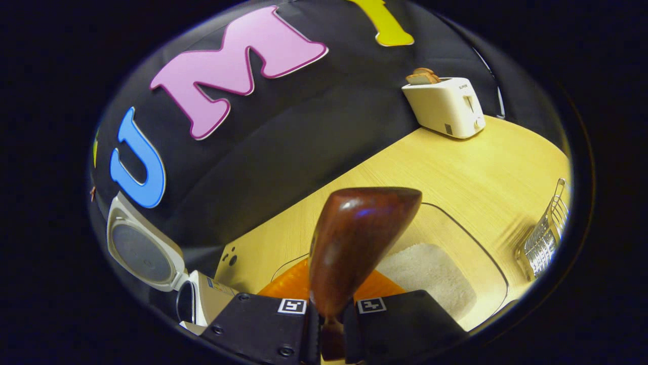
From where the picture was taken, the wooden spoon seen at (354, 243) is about 0.05 m away.
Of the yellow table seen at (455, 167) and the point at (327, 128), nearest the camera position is the yellow table seen at (455, 167).
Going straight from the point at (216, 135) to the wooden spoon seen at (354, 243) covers 0.38 m.
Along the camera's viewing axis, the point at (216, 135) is 0.29 m out.
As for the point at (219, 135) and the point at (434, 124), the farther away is the point at (434, 124).
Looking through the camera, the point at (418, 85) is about 0.29 m away.
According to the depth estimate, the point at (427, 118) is 0.35 m from the camera.
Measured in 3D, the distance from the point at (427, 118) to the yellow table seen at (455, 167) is 0.20 m.
